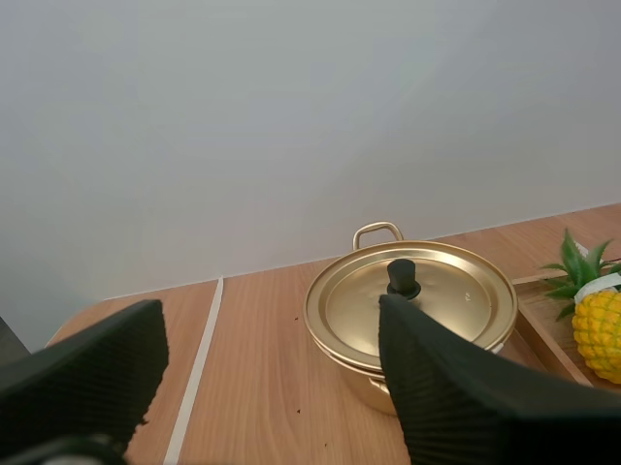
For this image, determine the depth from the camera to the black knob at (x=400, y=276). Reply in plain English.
The depth at the black knob at (x=400, y=276) is 11.9 inches.
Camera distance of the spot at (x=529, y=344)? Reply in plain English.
The range from the camera to the spot at (x=529, y=344) is 13.2 inches.
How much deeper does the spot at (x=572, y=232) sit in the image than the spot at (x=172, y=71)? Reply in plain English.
Depth-wise, the spot at (x=572, y=232) exceeds the spot at (x=172, y=71) by 2.6 inches.
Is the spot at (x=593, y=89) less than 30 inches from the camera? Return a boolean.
True
